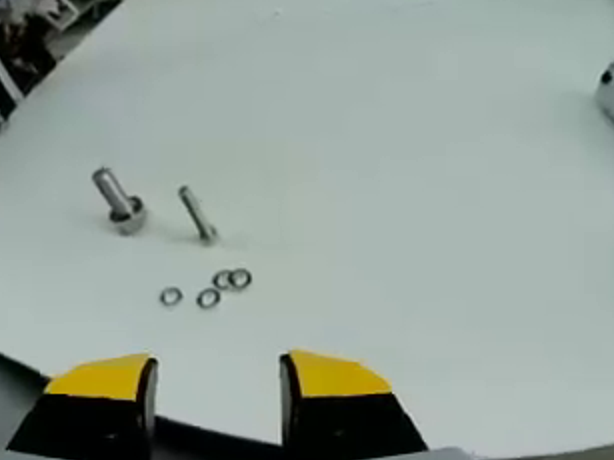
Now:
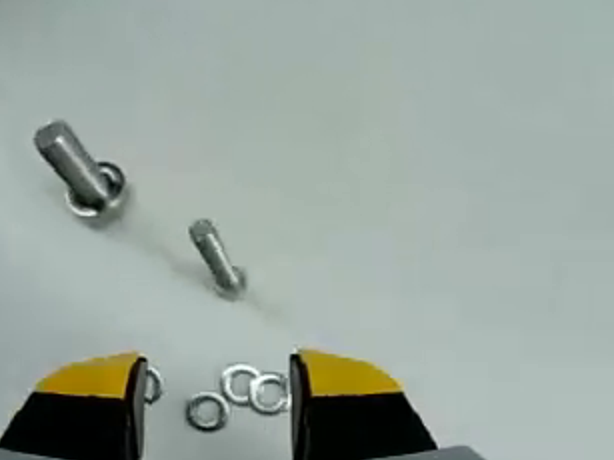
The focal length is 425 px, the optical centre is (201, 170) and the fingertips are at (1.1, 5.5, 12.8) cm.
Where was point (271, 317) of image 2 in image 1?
[234, 248]
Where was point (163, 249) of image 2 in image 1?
[166, 230]
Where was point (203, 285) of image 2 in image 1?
[192, 241]
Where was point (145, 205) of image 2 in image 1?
[156, 212]
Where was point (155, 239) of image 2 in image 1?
[162, 227]
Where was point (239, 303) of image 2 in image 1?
[215, 246]
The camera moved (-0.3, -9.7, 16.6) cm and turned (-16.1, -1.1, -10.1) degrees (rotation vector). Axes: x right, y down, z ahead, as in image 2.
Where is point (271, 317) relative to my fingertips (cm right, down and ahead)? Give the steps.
In image 1: (234, 248)
Lens distortion: small
With the camera's turn undone = (234, 248) rotated by (16.1, 1.1, 10.1) degrees = (238, 133)
Disparity in y = 133 - 317 = -184 px
Pixels from centre = 133 - 170 = -37 px
Depth = (focal length * move down - pixels from centre * move ahead) / disparity = (425 * (-9.7) - (-37) * 16.6) / (-184) = (-4122.5 - (-614.2)) / (-184) = -3508.3 / (-184) = 19.1 cm
Right of the camera ≈ 3.3 cm
Down from the camera ≈ 6.9 cm
From the fingertips = (right, down, depth) - fingertips = (3.3, 6.9, 19.1) - (1.1, 5.5, 12.8) = (2.2, 1.4, 6.3) cm
Between the fingers? no
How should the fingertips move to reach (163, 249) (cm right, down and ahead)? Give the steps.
In image 1: (166, 230)
Lens distortion: small
With the camera's turn undone = (166, 230) rotated by (16.1, 1.1, 10.1) degrees = (175, 104)
Disparity in y = 104 - 249 = -145 px
Pixels from centre = 104 - 170 = -66 px
Depth = (focal length * move down - pixels from centre * move ahead) / disparity = (425 * (-9.7) - (-66) * 16.6) / (-145) = (-4122.5 - (-1095.6)) / (-145) = -3026.9 / (-145) = 20.9 cm
Right of the camera = (x - centre x) * depth / focal length = (163 - 201) * 20.9 / 425 = -1.9 cm
Down from the camera = (y - centre y) * depth / focal length = (249 - 170) * 20.9 / 425 = 3.9 cm
From the fingertips = (right, down, depth) - fingertips = (-1.9, 3.9, 20.9) - (1.1, 5.5, 12.8) = (-3.0, -1.6, 8.1) cm
Between the fingers? no
